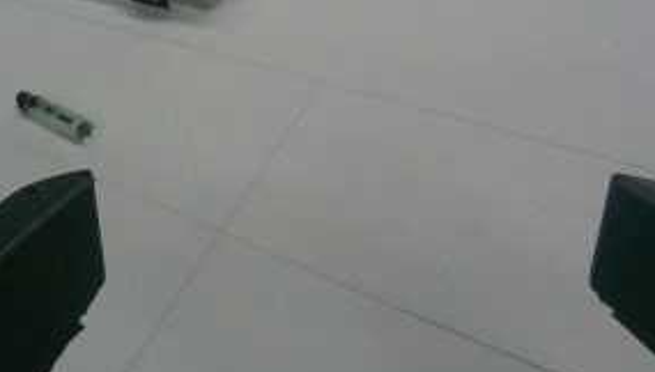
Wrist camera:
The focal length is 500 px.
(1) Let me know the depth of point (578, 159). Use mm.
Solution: 210 mm
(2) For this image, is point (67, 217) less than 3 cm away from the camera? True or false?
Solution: false
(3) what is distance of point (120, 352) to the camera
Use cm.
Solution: 18 cm
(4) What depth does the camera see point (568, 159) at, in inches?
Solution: 8 in
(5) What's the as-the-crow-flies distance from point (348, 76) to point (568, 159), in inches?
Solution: 4 in
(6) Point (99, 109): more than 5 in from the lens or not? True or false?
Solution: true
